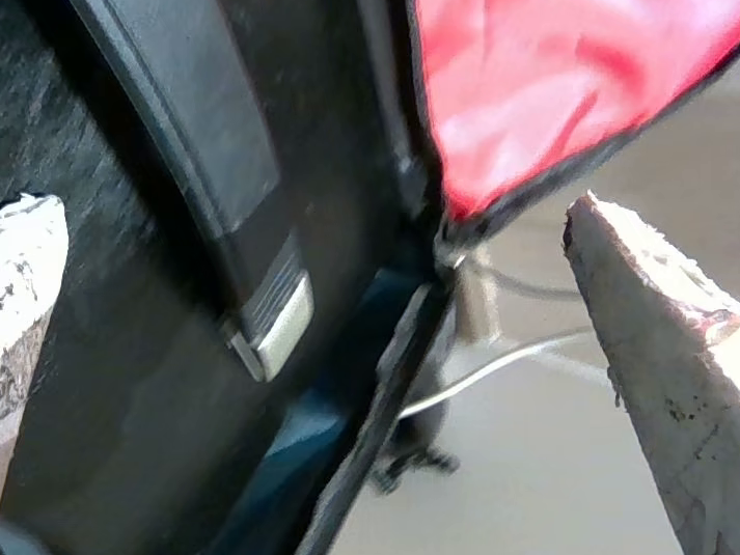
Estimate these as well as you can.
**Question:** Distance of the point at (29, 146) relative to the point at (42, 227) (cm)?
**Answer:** 1.6

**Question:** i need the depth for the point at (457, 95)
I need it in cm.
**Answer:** 24.8

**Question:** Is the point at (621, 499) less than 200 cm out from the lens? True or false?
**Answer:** True

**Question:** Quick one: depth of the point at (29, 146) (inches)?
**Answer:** 4.2

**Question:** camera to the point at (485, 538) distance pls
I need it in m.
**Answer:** 0.661

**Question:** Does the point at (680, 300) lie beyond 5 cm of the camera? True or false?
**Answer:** True

